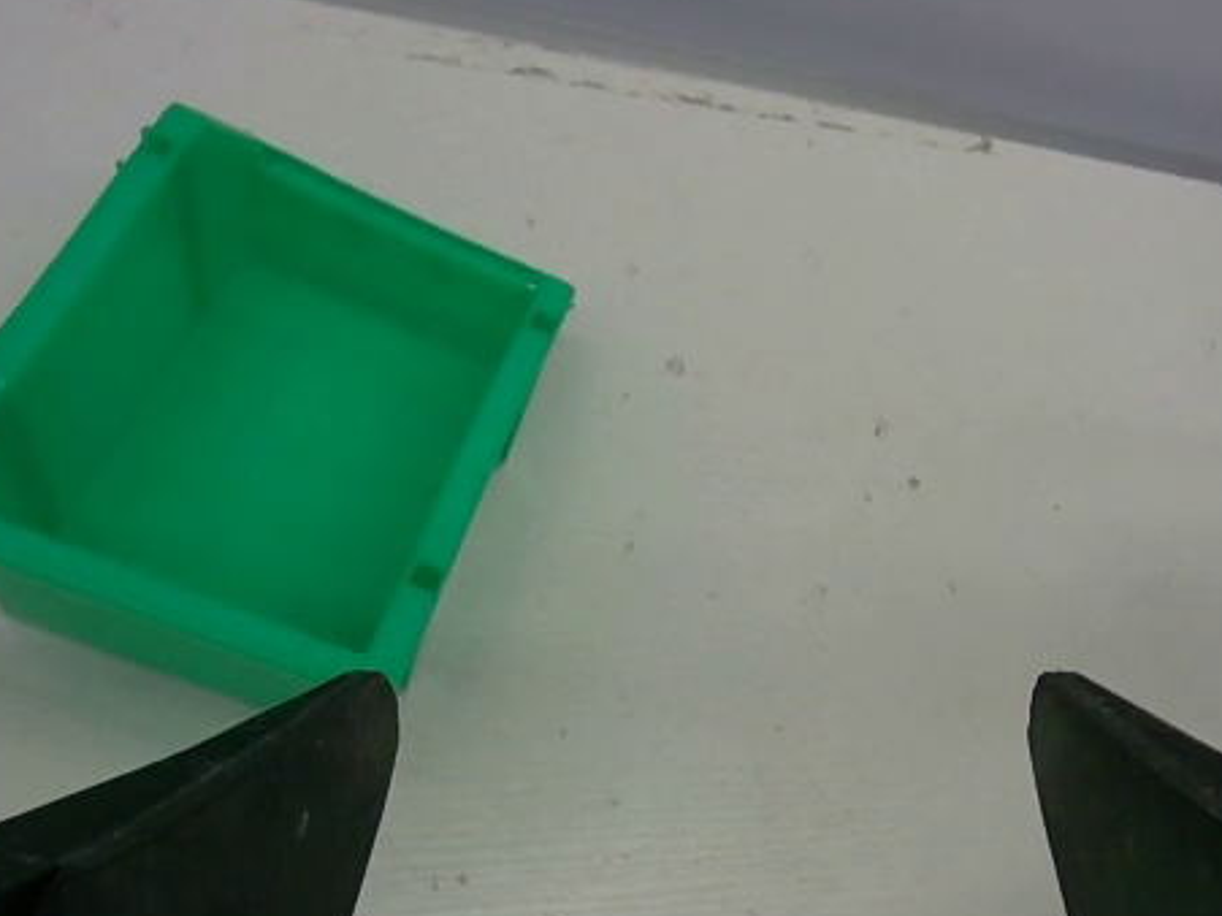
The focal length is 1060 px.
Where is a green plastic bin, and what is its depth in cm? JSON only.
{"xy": [220, 445], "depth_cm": 34.3}
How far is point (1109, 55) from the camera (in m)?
0.565
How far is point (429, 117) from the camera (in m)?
0.429
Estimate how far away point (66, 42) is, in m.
0.383
